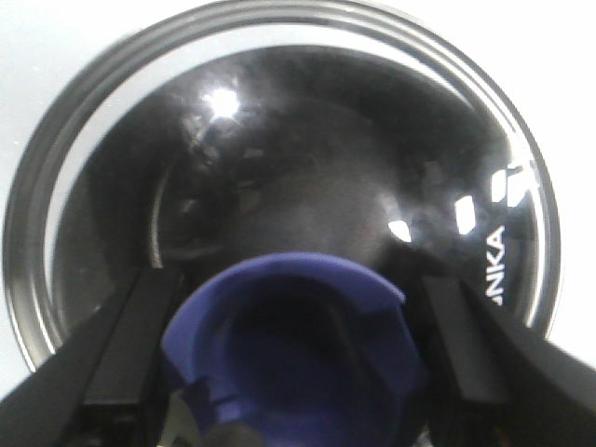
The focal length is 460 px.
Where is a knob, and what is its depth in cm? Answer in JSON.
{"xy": [290, 316], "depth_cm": 9.8}
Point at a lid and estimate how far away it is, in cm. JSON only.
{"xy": [279, 169], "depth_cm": 21.9}
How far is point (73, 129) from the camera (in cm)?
20.3
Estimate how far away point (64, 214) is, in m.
0.205
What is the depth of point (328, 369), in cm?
9.6
